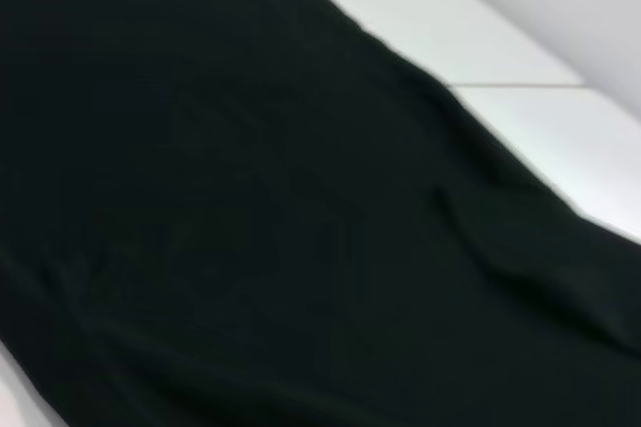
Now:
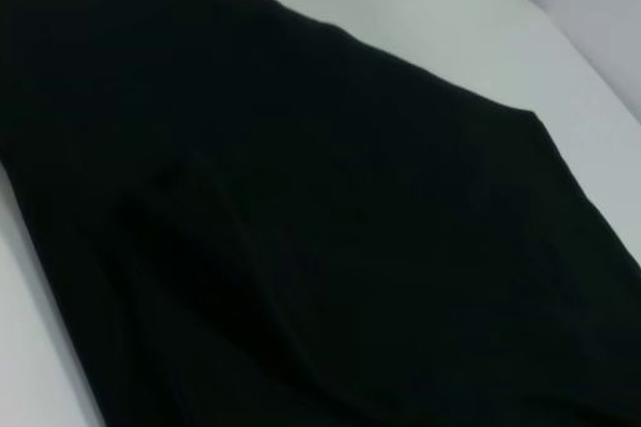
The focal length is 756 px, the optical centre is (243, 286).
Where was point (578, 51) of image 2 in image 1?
out of view
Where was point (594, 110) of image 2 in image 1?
out of view
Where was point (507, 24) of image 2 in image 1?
out of view
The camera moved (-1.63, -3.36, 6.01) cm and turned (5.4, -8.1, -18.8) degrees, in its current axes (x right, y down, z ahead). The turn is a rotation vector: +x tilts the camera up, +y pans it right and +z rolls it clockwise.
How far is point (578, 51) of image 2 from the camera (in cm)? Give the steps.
In image 1: out of view, so can't triangulate
Depth ≈ 101.4 cm
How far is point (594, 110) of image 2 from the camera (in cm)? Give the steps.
In image 1: out of view, so can't triangulate
Depth ≈ 84.4 cm
